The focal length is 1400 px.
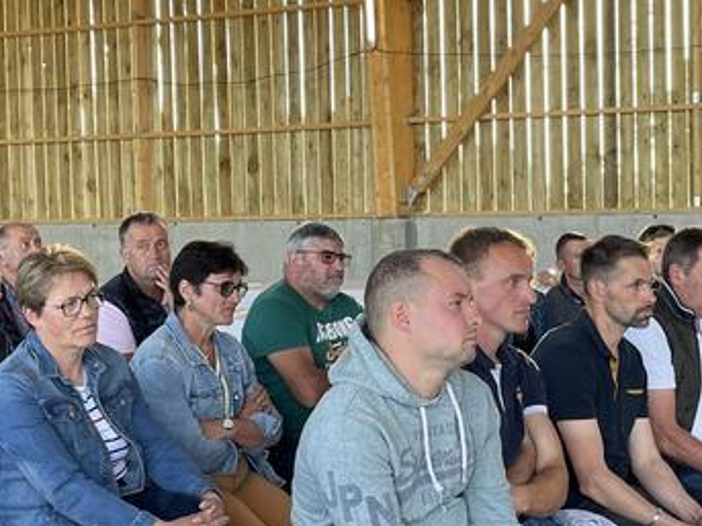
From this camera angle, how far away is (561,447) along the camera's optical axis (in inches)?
161

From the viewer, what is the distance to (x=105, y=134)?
1638 centimetres

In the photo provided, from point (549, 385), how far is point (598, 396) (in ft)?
0.52

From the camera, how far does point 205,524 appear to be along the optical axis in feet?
12.6

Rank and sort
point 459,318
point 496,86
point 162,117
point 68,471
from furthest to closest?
point 162,117, point 496,86, point 68,471, point 459,318

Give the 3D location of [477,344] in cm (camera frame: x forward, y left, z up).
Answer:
(392, -36, -23)

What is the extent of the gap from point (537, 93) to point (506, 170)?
818 millimetres

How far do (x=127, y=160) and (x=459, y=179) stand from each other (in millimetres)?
4288

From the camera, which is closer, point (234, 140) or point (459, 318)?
point (459, 318)

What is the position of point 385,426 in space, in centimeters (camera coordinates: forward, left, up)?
(306, -8, -36)

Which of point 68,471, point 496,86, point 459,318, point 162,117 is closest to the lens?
point 459,318

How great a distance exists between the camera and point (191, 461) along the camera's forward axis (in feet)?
14.7

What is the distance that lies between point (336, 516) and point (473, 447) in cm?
38

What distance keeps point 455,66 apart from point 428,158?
0.96 metres

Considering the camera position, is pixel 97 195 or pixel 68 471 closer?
pixel 68 471

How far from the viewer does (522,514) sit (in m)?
3.85

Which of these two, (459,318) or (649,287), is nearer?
(459,318)

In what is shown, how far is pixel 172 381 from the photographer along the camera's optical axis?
4.66 meters

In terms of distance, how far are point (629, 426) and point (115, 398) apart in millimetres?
1576

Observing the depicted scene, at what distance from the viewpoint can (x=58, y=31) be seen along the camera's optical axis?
16.6 meters

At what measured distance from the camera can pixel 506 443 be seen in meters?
3.94

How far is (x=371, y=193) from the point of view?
47.6 feet

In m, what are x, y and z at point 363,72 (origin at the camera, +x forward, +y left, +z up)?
(14.34, -0.13, 1.95)
